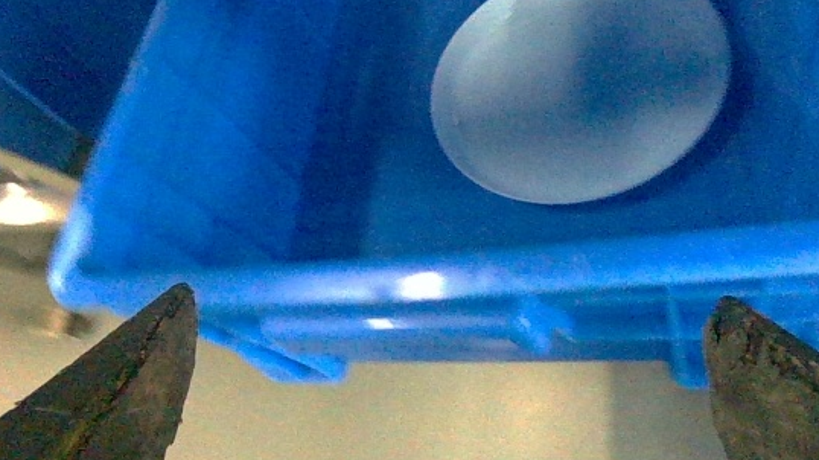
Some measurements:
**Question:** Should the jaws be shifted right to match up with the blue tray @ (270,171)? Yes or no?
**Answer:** No.

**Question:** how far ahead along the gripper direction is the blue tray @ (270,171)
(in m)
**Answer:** I'd say 0.301 meters.

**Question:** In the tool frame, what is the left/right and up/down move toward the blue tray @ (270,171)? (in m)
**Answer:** Go 0.103 meters left and 0.150 meters down.

